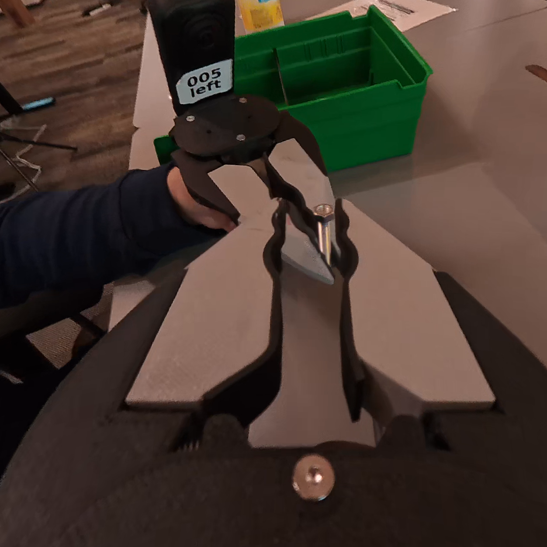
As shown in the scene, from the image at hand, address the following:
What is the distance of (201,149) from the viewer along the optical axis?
22.6cm

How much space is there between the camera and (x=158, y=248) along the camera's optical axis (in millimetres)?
353

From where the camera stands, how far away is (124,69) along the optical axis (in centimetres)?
278.9

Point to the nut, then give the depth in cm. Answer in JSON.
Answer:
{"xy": [323, 209], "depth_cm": 18.3}

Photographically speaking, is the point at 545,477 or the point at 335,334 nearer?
the point at 545,477

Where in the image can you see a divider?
(282, 76)

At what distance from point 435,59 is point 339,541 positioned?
2.091 feet

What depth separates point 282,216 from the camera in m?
0.124

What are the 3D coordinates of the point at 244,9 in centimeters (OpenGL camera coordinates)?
(-5.2, 51.5, -64.1)

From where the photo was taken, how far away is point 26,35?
394.2 centimetres

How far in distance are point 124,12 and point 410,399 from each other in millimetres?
4963

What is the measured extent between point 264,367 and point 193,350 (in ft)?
0.050

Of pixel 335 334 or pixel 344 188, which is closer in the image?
pixel 335 334

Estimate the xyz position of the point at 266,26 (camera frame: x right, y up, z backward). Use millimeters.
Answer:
(-10, 496, -657)

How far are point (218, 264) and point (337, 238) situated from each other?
0.169 feet

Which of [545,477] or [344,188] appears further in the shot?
[344,188]

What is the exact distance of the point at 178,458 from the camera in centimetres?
5.7

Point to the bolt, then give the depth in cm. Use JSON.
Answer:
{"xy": [324, 237], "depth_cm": 18.0}

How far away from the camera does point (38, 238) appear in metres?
0.369

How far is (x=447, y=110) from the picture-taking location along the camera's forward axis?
0.422m
